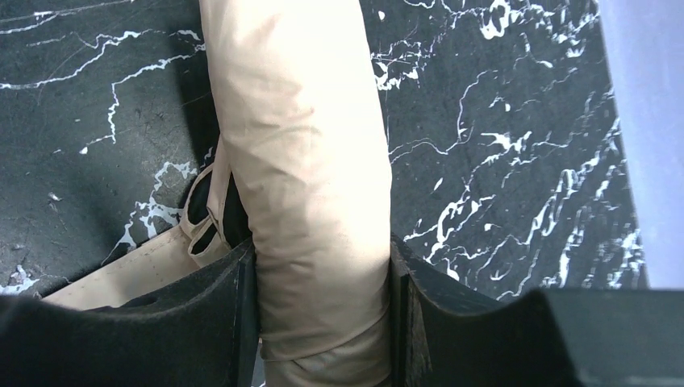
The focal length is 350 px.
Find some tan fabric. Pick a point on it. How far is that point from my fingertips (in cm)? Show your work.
Where the fingertips would meet: pixel (324, 238), depth: about 14.9 cm
Tan fabric: pixel (293, 81), depth: about 9.9 cm
Forward = object depth - fingertip depth = 9.9 - 14.9 = -5.0 cm
Right of the fingertips: about -0.6 cm
Down from the fingertips: about -5.1 cm
Straight-line distance = sqrt(forward^2 + right^2 + down^2) = sqrt((-5.0)^2 + (-0.6)^2 + (-5.1)^2) = 7.2 cm
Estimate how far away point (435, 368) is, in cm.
6.2
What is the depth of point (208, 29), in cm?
10.4
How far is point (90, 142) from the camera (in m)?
0.12
